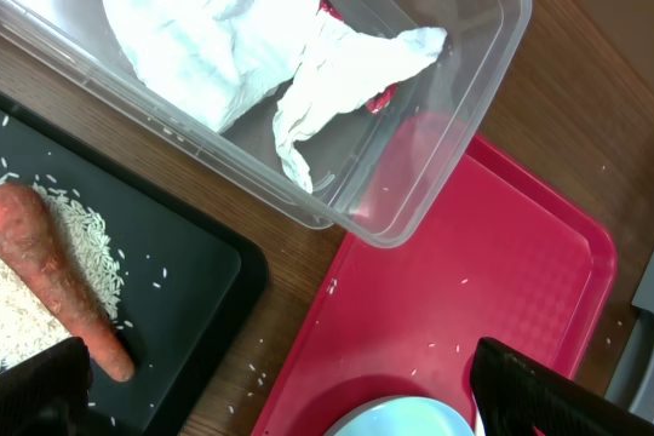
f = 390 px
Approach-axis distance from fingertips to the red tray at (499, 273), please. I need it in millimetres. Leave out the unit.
242
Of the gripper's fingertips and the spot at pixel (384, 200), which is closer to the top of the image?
the spot at pixel (384, 200)
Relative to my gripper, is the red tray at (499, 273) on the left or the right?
right
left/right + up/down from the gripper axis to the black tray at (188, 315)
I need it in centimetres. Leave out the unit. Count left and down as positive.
(+7.0, +11.8)
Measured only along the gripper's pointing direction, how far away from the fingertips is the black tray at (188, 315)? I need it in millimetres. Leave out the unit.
157
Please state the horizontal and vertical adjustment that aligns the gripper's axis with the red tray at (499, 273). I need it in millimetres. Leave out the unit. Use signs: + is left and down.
(-205, +138)
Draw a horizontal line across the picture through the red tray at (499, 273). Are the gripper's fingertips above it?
no
